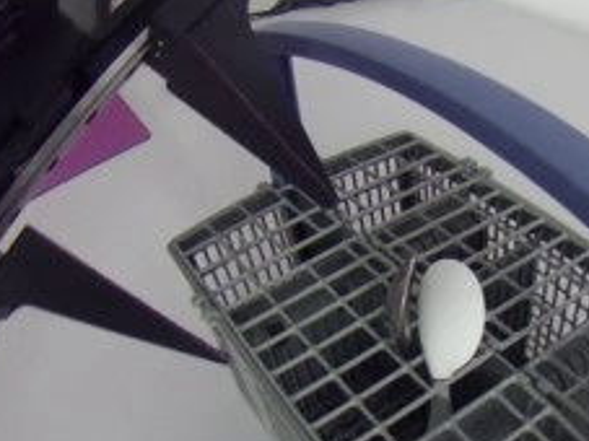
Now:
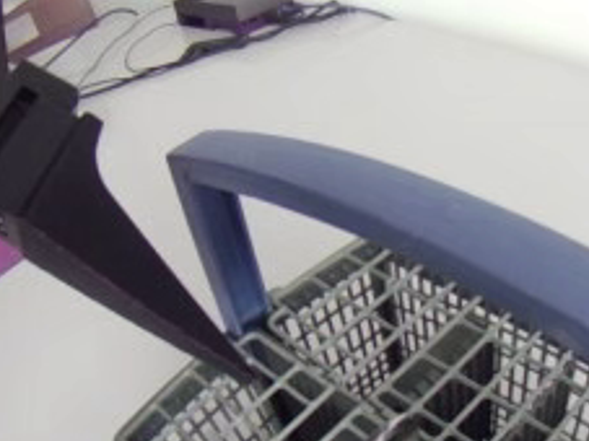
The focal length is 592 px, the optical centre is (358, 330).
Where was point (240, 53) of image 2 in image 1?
[327, 10]
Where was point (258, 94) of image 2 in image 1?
hidden
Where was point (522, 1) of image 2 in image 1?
out of view
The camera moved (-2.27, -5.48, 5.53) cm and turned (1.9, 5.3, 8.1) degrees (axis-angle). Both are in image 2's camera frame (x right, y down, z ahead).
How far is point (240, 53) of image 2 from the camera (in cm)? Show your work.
In image 1: (327, 10)
Lens distortion: too large to triangulate
Depth ≈ 81.1 cm
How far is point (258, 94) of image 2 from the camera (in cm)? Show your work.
In image 1: hidden, so can't triangulate
Depth ≈ 68.3 cm
